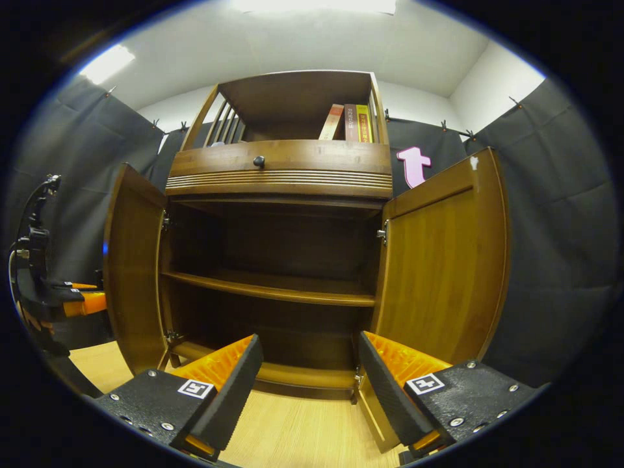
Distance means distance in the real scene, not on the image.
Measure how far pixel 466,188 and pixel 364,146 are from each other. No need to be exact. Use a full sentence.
Taking depth into account, pixel 466,188 and pixel 364,146 are 32 cm apart.

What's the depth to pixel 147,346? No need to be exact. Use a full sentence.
The camera sees pixel 147,346 at a depth of 32 cm.

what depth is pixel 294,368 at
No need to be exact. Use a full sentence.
Pixel 294,368 is at a depth of 47 cm.

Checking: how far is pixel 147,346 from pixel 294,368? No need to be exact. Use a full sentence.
The distance separating pixel 147,346 and pixel 294,368 is roughly 41 cm.

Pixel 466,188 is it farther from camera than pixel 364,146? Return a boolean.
false

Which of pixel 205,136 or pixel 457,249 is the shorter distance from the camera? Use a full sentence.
Comparing pixel 205,136 with pixel 457,249, the nearer to the camera is pixel 457,249.

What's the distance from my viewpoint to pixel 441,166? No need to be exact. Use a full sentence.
Pixel 441,166 appears at a camera distance of 91 cm.

